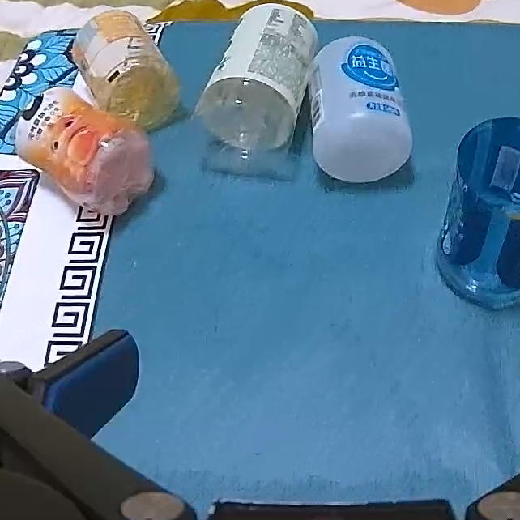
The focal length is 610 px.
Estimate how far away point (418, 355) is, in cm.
30.8
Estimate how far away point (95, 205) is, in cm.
33.9
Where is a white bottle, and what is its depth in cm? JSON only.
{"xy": [359, 108], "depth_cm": 33.9}
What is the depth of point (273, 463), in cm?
27.1
